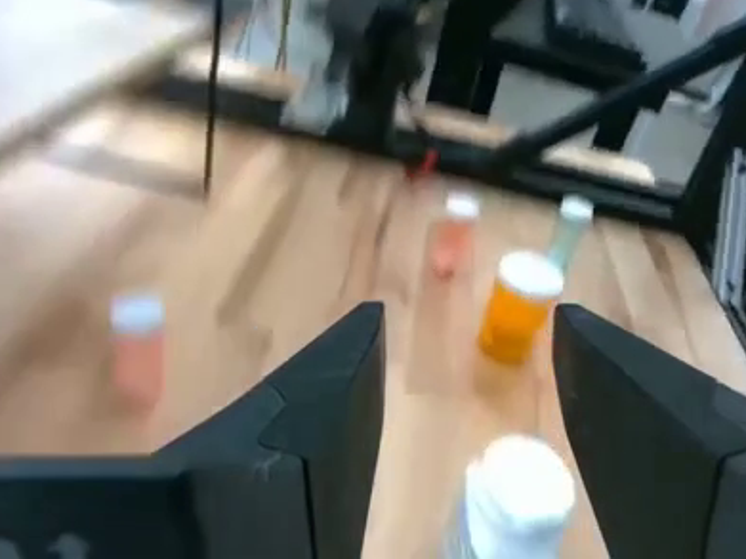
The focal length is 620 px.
Prompt: Relative to the gripper, where exactly is the white bottle located at (514, 510): left/right, above/below, ahead/behind? A rough figure will do. Answer in a sentence.
Response: The displacement from the fingertips to the white bottle located at (514, 510) in the end-effector frame is 0.03 m right, 0.13 m down and 0.09 m forward.

Prompt: need to line the fingers up with the orange bottle located at (527, 292), which way, left or right? Answer in a sentence.
Response: Relative to my fingers, the orange bottle located at (527, 292) is on my right.

Prompt: If the end effector travels 0.4 m straight along where it's pointed, does it stop short of the orange bottle located at (527, 292)?
Response: No.

